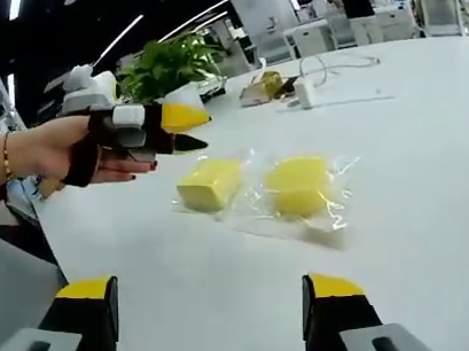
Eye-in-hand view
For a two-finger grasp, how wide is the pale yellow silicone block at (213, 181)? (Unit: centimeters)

9.5

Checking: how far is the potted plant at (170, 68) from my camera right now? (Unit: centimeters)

76.3

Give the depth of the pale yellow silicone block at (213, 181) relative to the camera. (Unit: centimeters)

34.5

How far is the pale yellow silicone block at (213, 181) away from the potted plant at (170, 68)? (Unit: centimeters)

57.6

